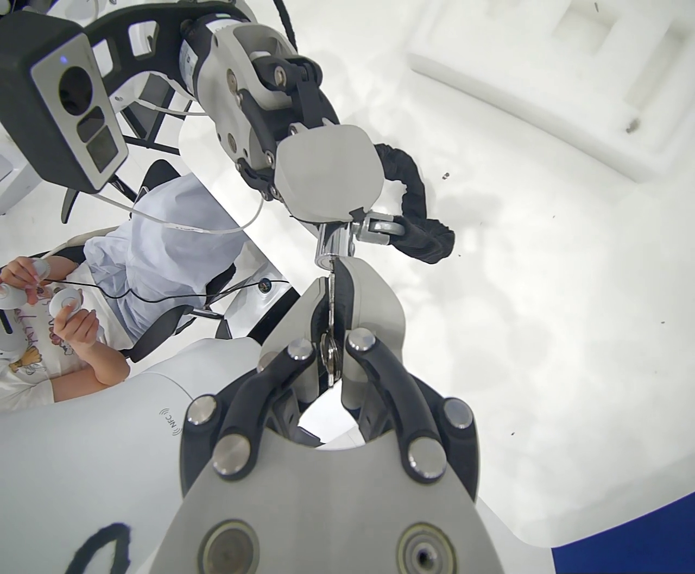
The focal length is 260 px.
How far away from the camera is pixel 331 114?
0.14 meters

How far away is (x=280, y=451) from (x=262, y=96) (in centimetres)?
14.4

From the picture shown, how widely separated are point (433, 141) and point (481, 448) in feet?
1.47

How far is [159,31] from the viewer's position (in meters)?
0.14

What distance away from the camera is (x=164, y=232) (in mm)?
557

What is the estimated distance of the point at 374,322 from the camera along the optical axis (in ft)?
0.32

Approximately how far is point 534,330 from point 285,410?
0.36 m

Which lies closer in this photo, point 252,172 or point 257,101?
point 257,101

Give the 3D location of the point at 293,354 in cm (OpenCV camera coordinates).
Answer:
(-1.6, 2.7, 8.1)

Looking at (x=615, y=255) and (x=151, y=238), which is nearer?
(x=615, y=255)

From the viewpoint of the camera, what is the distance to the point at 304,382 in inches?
3.21

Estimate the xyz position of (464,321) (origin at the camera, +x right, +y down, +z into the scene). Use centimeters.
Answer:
(17.0, 7.2, 35.7)

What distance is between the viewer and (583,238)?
289mm

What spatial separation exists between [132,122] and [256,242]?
86.5 centimetres

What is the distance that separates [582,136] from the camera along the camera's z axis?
25.3 centimetres

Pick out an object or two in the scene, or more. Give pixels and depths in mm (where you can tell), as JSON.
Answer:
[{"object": "key", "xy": [332, 313], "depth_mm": 115}, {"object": "black sleeved cable", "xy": [415, 213]}, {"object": "keyhole", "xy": [328, 265], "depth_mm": 133}]

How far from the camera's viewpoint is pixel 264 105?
0.413ft

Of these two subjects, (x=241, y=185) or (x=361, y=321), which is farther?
(x=241, y=185)
